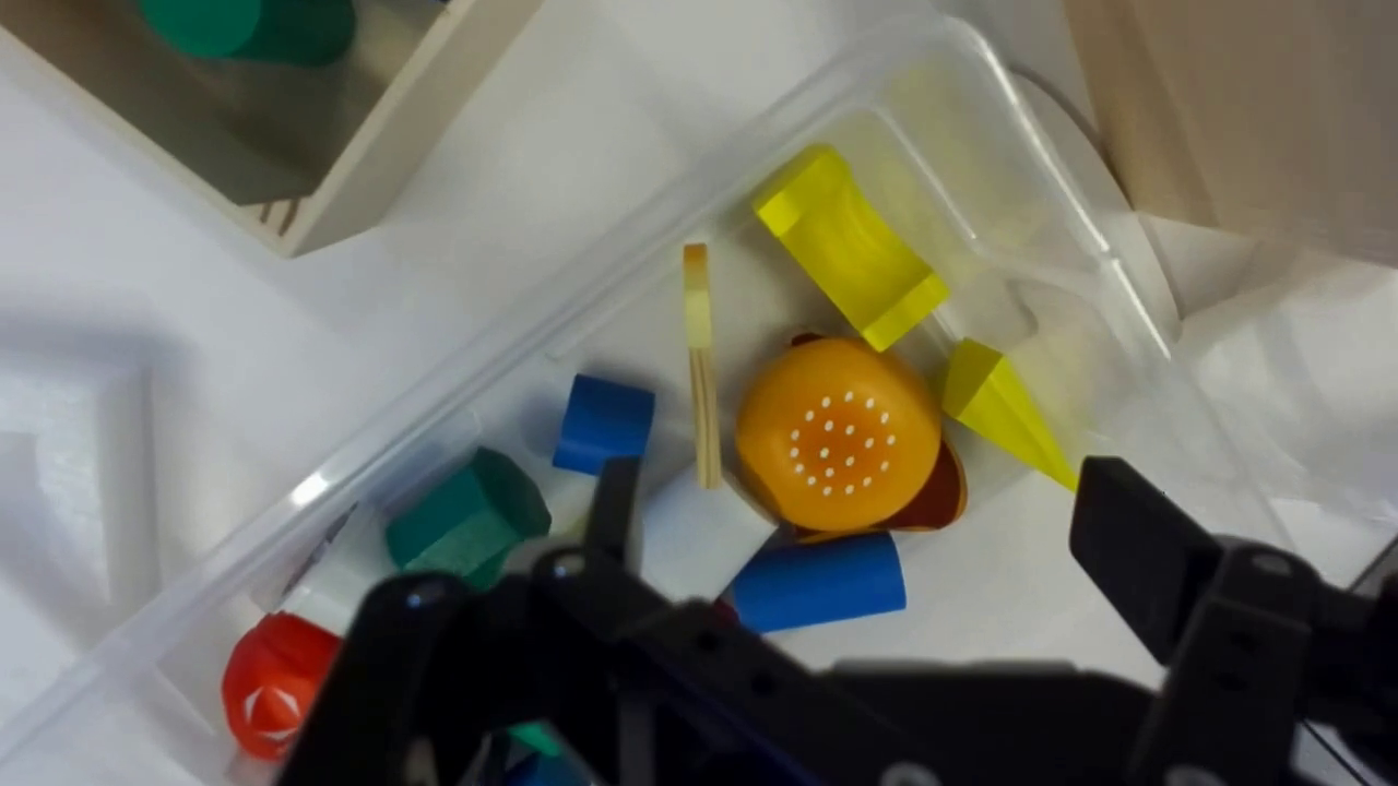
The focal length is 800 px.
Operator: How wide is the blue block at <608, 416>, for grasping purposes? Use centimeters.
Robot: Approx. 2.8 cm.
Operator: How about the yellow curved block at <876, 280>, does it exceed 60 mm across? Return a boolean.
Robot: False
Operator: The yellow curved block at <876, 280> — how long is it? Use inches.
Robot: Approx. 2.5 in.
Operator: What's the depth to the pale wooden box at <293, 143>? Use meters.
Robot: Approx. 0.258 m.
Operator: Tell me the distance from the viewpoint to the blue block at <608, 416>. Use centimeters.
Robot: Approx. 26.9 cm.
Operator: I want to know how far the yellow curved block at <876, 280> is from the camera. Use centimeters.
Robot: Approx. 26.1 cm.
